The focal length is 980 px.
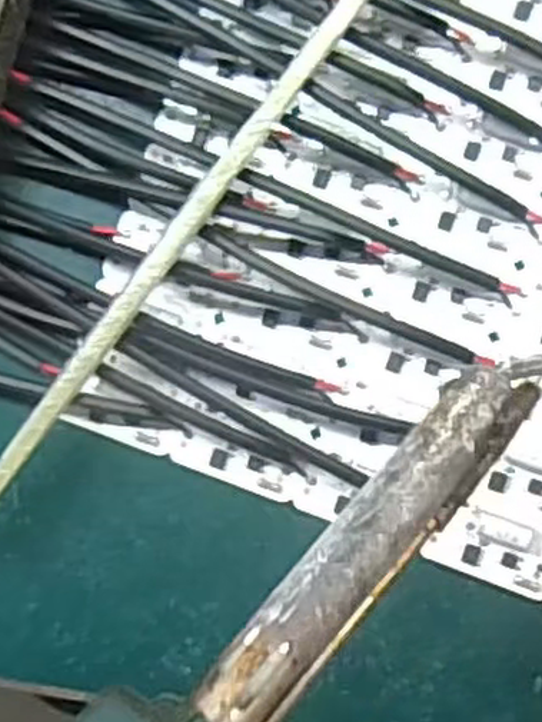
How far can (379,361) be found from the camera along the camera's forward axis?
0.26 metres

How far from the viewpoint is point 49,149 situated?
0.27m

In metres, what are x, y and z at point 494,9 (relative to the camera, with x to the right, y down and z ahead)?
(0.060, -0.094, 0.259)

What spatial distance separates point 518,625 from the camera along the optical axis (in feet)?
0.83

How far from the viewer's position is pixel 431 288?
257 millimetres

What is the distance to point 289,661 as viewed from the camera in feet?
0.51

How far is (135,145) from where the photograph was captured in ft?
0.88

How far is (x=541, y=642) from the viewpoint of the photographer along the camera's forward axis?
0.825 ft

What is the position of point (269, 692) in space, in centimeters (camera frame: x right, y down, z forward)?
(0.0, 5.2, 15.3)

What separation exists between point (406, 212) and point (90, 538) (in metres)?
0.12

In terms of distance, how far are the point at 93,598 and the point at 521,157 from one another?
164mm

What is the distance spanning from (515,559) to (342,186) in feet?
0.35

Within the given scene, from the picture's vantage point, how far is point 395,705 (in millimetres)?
254

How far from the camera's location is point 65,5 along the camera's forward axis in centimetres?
27.3

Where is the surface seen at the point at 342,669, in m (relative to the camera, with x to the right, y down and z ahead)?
(0.019, 0.081, 0.256)

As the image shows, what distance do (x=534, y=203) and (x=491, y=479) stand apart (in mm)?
73
